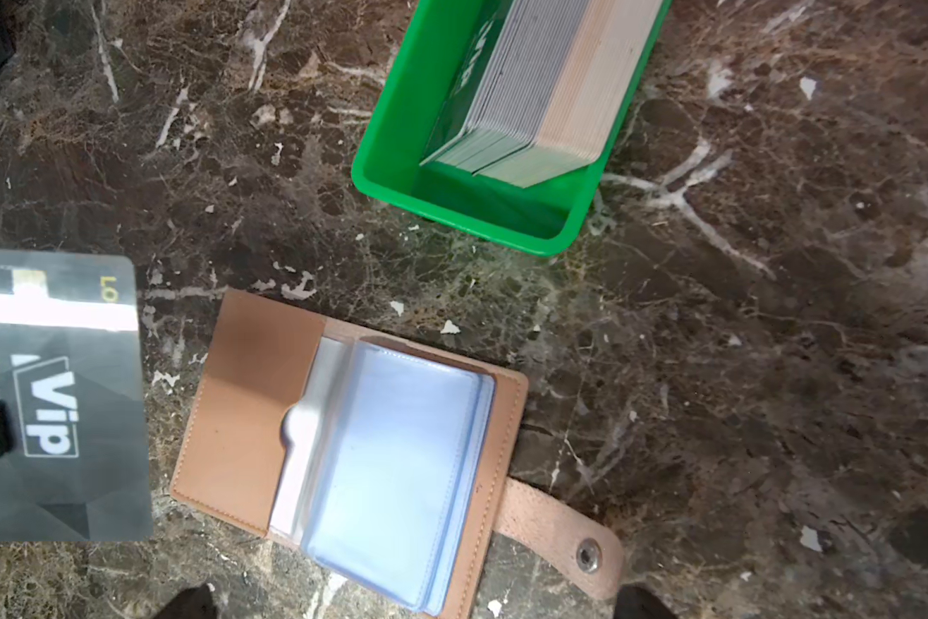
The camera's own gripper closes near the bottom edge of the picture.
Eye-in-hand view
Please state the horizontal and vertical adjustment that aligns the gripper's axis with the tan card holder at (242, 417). left: 81 mm, down: 50 mm
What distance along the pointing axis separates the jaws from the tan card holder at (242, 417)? 136 mm
